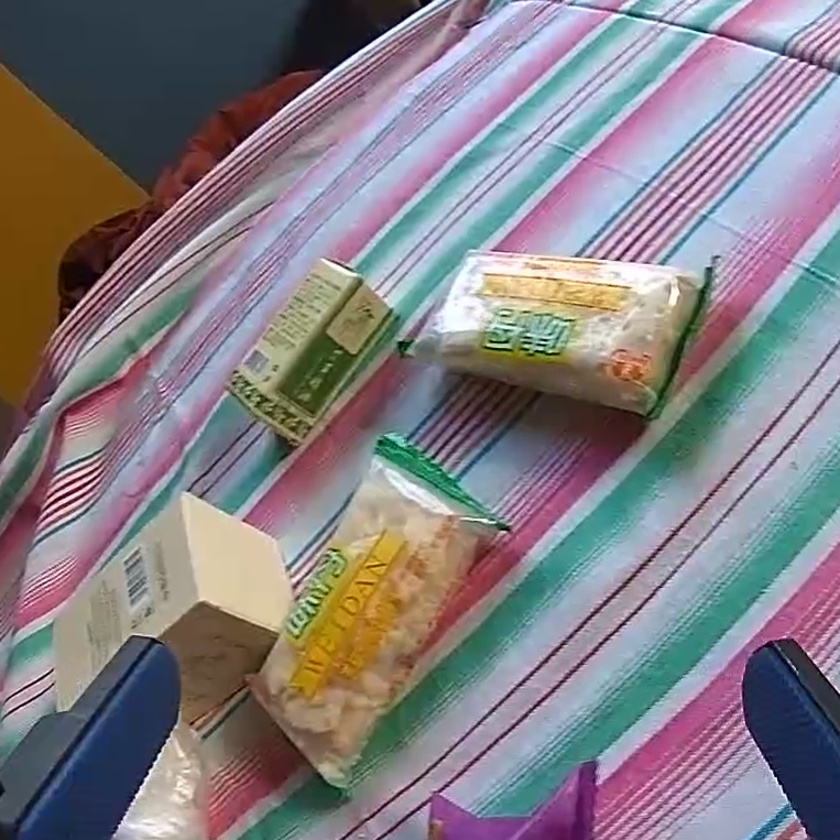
Horizontal move in the image needed to bring the green box at x=316, y=345 to the white box at x=184, y=609: left.
the on-screen vertical direction for getting the white box at x=184, y=609 to the green box at x=316, y=345 is up
